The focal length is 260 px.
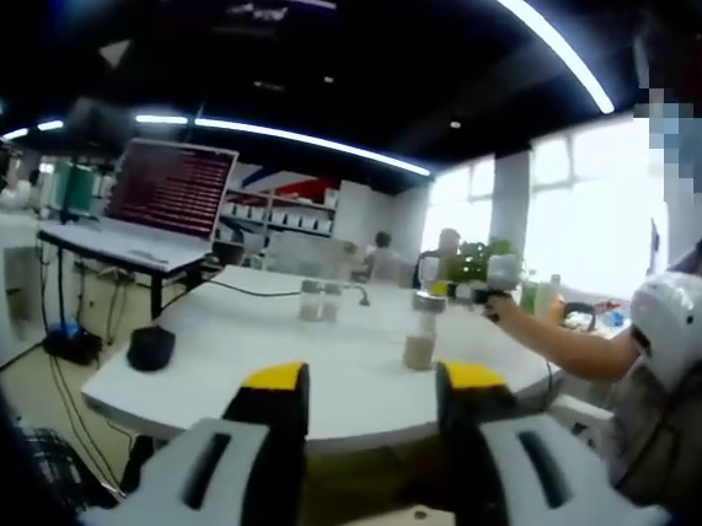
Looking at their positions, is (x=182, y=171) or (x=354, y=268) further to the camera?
(x=354, y=268)

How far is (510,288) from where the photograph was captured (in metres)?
0.427

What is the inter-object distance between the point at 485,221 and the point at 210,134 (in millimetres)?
5337

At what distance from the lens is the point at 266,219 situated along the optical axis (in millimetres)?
5038

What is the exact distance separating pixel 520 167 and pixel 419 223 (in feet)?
8.106

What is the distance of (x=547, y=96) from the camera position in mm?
1708

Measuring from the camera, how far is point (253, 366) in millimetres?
310

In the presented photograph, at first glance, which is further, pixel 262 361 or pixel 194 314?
pixel 194 314

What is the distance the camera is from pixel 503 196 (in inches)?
113.41

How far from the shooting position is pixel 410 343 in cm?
39.6

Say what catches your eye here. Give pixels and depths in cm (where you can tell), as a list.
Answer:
- laptop (171, 193): 47.9 cm
- white table (251, 341): 39.2 cm
- black mouse (150, 347)

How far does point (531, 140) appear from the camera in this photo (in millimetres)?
2358

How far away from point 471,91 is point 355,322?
9.646ft

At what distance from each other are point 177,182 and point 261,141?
16.376 feet

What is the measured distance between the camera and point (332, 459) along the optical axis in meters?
0.195

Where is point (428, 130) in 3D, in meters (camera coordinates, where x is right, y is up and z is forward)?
(1.119, 1.958, 3.316)

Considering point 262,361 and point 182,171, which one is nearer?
point 262,361

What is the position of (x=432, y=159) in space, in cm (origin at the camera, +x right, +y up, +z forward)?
(143.6, 186.6, 417.7)
